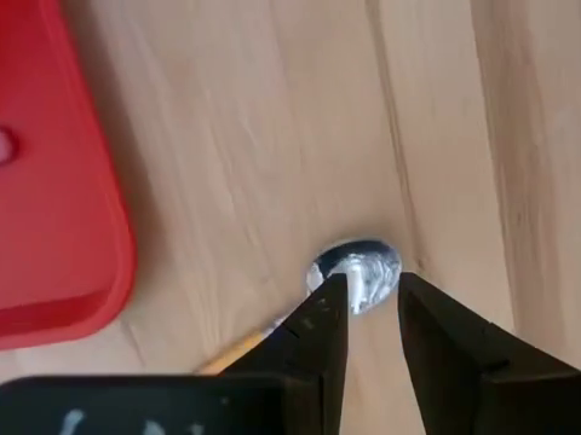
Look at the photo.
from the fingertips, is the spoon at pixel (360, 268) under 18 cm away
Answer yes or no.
Yes.
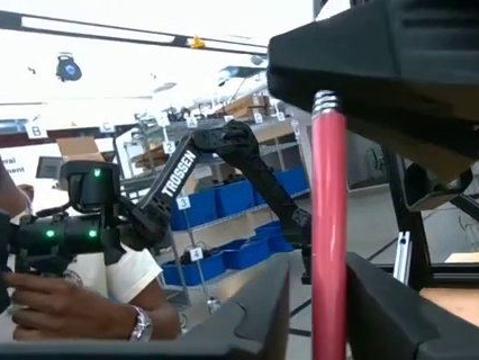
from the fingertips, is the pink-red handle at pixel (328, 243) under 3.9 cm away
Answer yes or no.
Yes.
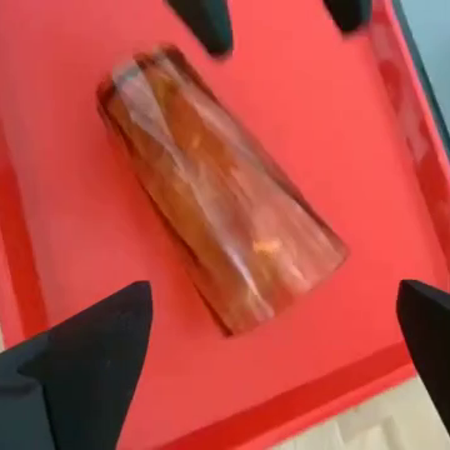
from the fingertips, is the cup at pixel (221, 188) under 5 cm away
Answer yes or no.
No.
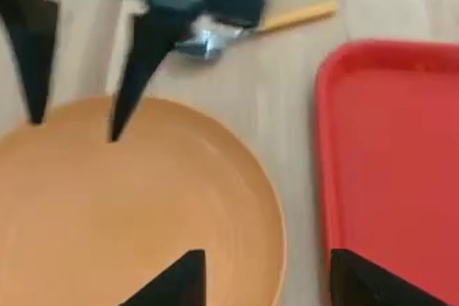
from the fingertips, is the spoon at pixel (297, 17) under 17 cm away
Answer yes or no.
No.
